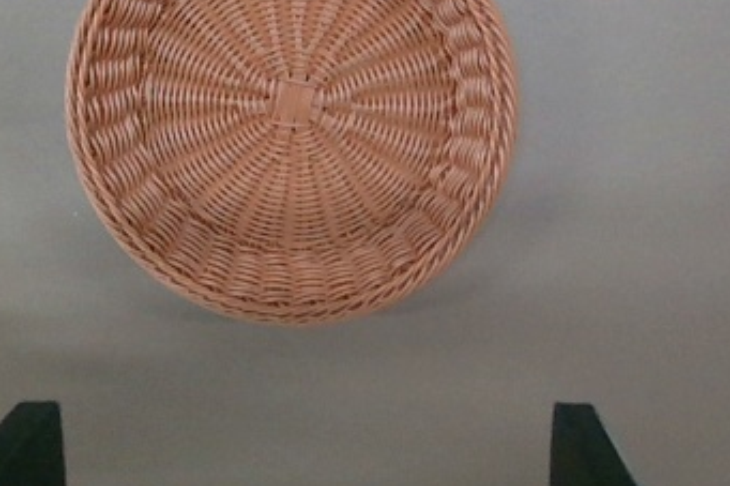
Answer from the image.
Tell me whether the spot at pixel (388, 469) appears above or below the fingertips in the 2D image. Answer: below
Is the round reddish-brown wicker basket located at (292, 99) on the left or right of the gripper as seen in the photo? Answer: left
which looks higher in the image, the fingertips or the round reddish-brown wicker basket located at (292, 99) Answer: the round reddish-brown wicker basket located at (292, 99)
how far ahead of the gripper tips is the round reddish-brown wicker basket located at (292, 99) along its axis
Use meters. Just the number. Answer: 0.427
